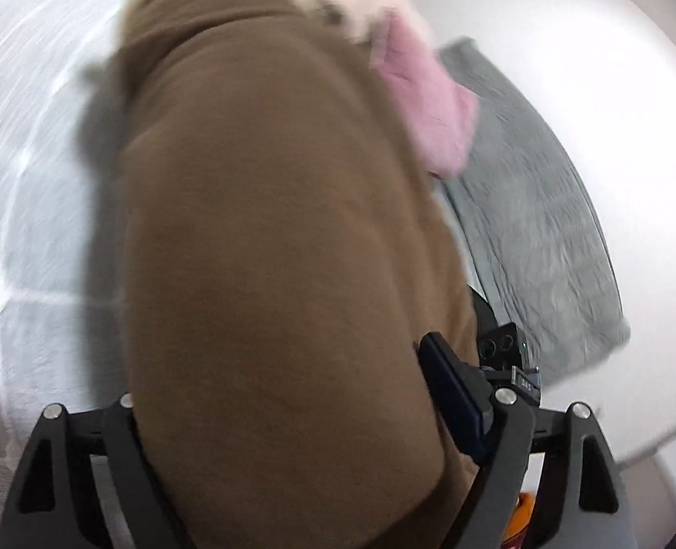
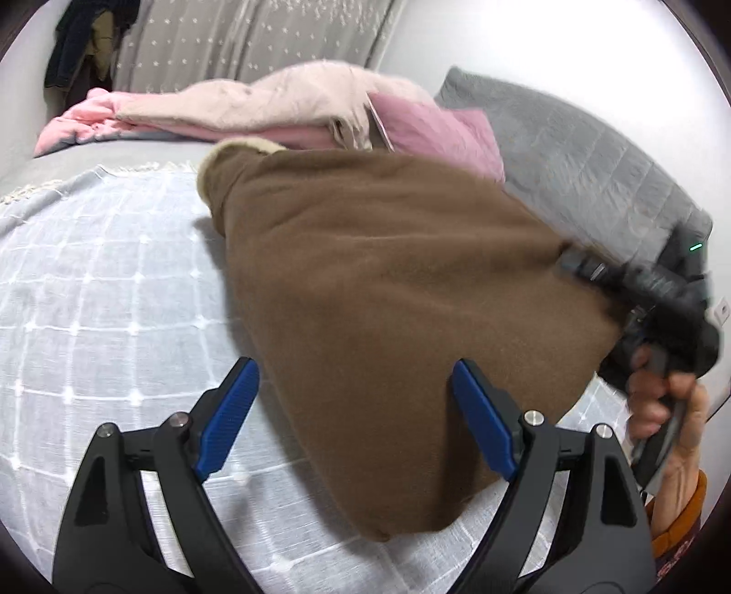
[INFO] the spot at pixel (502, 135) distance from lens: 103 cm.
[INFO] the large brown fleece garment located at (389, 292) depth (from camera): 13 cm.
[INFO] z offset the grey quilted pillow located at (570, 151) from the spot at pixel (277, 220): 63 cm.
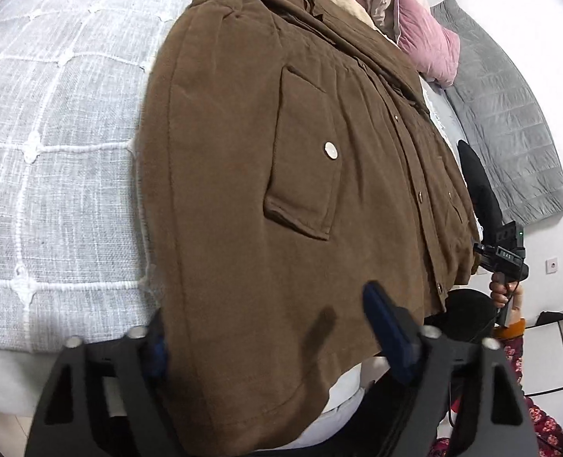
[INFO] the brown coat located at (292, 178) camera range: 14 cm.
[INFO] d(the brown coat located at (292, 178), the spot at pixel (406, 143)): 19 cm.
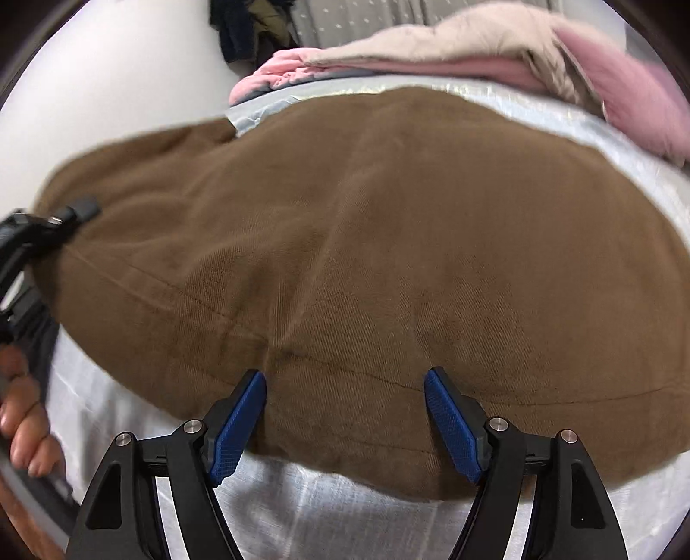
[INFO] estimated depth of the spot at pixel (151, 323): 12 cm.
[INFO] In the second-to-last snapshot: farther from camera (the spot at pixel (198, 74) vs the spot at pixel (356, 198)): The spot at pixel (356, 198).
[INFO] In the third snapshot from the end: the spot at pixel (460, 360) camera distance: 10 cm.
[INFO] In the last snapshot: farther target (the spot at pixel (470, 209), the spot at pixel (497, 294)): The spot at pixel (470, 209).
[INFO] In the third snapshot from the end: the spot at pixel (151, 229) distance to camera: 27 cm.
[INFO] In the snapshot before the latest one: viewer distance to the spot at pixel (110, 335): 8 cm.
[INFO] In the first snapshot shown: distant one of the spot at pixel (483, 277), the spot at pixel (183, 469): The spot at pixel (483, 277).
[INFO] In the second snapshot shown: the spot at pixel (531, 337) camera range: 12 cm.
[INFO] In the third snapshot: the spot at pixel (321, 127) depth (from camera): 16 cm.
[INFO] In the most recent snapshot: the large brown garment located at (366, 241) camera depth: 13 cm.
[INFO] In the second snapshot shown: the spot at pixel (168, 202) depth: 32 cm.
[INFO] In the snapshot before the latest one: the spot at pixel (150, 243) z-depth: 10 cm.
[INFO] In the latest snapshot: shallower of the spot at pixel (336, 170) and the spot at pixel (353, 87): The spot at pixel (336, 170).
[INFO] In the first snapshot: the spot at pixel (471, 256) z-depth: 106 cm.
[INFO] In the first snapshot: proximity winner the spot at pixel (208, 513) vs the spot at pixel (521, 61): The spot at pixel (208, 513).
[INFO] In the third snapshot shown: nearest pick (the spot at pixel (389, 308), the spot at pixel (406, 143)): The spot at pixel (389, 308).
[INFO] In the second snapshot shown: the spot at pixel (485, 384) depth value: 9 cm.
